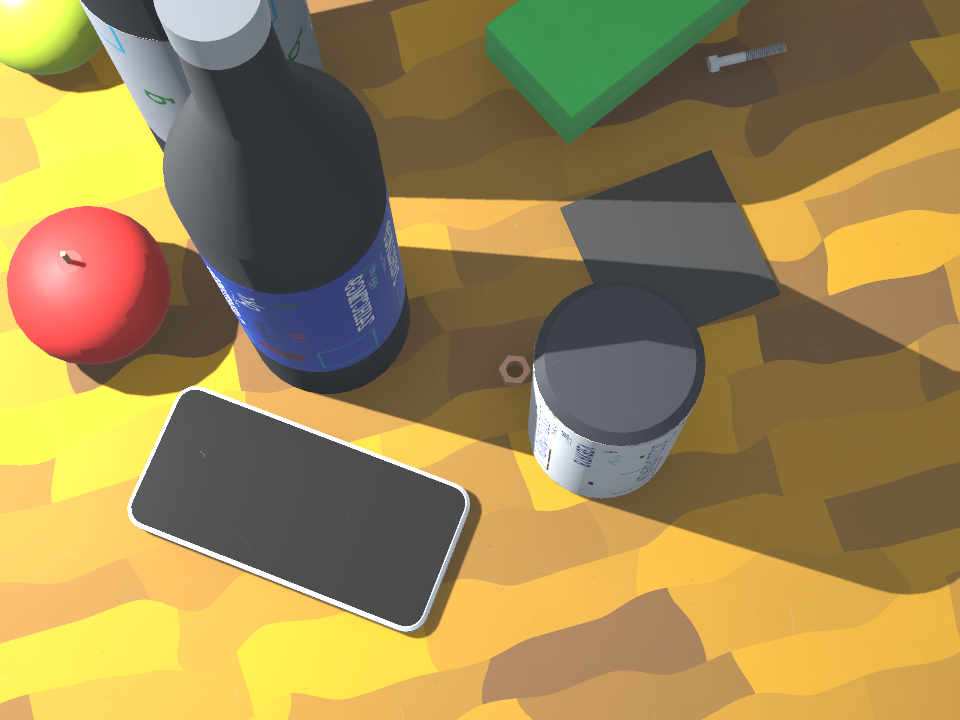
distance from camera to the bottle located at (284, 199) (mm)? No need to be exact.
Approx. 482 millimetres.
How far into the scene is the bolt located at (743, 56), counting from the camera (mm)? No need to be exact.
Approx. 719 millimetres.
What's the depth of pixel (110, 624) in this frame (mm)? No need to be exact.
Approx. 655 millimetres.
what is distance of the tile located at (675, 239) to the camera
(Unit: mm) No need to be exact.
Approx. 697 millimetres.
